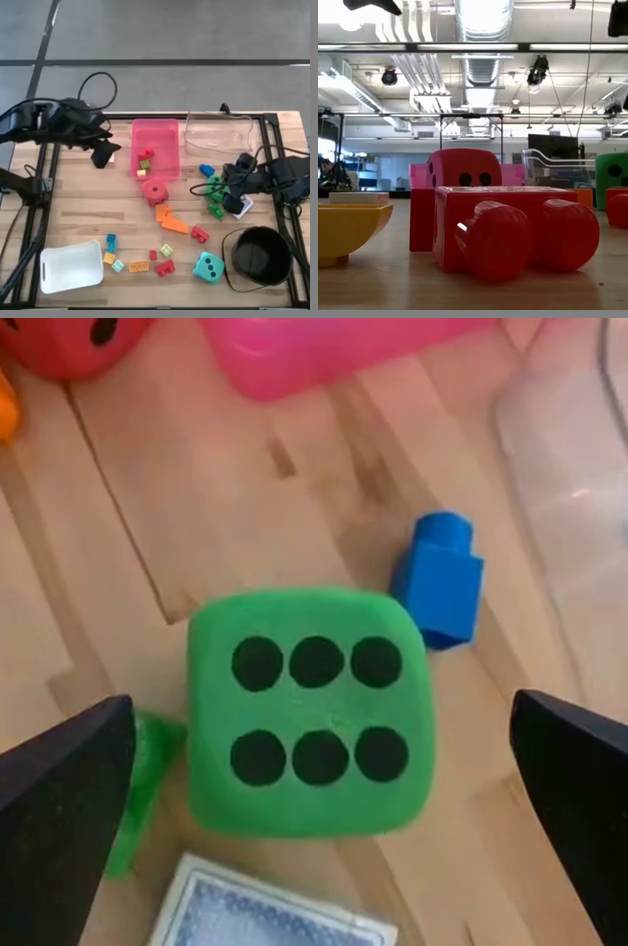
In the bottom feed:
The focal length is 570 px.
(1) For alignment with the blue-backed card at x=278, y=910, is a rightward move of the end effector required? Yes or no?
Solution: no
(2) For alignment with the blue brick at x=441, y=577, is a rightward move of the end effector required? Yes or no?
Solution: yes
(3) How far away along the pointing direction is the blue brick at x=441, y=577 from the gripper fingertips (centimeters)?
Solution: 13.8
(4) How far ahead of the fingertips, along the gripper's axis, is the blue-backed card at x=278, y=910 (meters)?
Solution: 0.073
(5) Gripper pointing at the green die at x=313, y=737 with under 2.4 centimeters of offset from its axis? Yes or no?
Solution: no
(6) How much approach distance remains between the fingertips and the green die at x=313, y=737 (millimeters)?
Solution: 57
